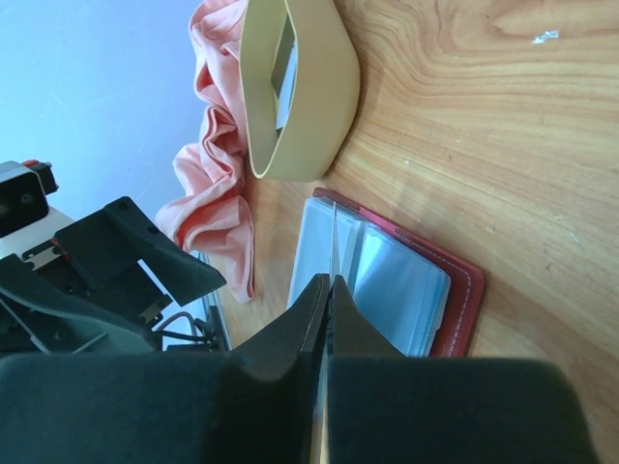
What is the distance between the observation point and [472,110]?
0.516 feet

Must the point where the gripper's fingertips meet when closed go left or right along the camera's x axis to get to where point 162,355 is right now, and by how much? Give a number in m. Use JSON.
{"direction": "left", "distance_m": 0.019}

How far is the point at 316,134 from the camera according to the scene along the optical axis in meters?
0.241

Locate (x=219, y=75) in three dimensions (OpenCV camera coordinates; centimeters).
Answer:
(-9.7, -17.1, 46.2)

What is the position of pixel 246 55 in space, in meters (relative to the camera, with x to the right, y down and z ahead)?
(-0.055, -0.156, 0.371)

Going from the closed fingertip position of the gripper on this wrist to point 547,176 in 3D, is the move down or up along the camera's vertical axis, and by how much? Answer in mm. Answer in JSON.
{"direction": "up", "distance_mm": 36}

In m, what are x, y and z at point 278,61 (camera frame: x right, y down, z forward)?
(-0.026, -0.144, 0.354)

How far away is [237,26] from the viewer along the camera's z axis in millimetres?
477

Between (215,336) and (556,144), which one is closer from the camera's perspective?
(556,144)

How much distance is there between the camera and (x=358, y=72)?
0.779ft

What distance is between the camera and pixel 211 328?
576 mm

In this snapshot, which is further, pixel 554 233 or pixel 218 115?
pixel 218 115

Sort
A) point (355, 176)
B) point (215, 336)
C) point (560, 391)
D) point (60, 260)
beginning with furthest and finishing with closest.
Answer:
1. point (215, 336)
2. point (60, 260)
3. point (355, 176)
4. point (560, 391)

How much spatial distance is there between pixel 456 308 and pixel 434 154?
6.8 cm

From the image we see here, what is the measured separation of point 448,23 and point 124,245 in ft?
0.908

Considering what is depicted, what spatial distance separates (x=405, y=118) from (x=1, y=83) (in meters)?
0.655

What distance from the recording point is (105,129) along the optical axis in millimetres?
681

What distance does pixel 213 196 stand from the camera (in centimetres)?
44.3

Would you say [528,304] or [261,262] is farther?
[261,262]

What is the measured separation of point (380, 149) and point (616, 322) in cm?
14.4

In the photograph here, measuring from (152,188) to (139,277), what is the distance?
433 millimetres

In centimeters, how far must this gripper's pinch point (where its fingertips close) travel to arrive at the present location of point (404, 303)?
3.7

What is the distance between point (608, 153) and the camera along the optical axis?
106 mm

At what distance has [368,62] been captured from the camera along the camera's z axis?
241 millimetres

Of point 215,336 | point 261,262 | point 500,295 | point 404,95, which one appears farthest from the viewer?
point 215,336

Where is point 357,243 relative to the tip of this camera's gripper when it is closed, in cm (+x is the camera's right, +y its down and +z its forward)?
(1.7, -1.3, 5.8)

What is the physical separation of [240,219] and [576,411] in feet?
1.452
